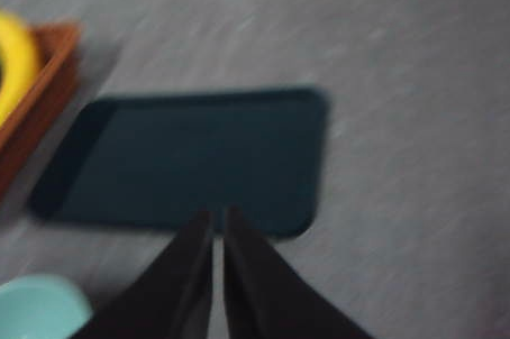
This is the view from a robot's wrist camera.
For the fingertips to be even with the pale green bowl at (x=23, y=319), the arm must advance 0.168 metres.
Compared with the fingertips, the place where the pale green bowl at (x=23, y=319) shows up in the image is lower.
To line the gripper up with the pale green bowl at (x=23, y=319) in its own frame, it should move 0.133 metres to the left and 0.194 metres down.
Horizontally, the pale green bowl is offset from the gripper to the left.
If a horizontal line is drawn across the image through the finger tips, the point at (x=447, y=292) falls below it.
